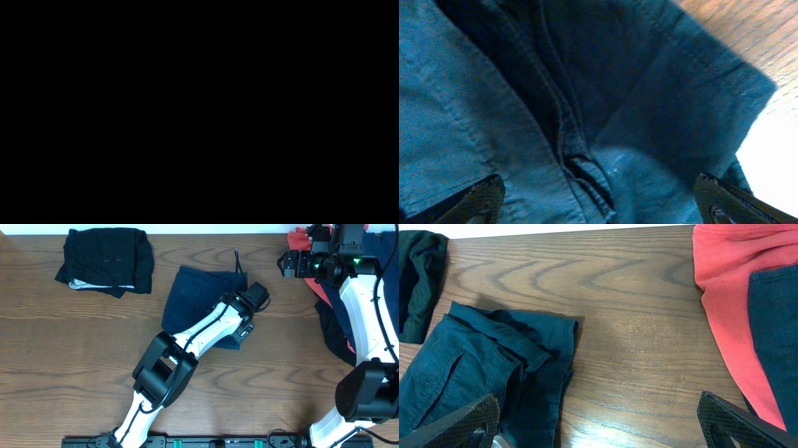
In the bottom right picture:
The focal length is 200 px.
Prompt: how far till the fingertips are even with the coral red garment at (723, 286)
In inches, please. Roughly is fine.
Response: Around 8 in

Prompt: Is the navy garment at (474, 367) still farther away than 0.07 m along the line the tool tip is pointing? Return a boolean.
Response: True

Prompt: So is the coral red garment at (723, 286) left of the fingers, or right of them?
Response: Right

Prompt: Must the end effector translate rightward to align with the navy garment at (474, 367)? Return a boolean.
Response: False

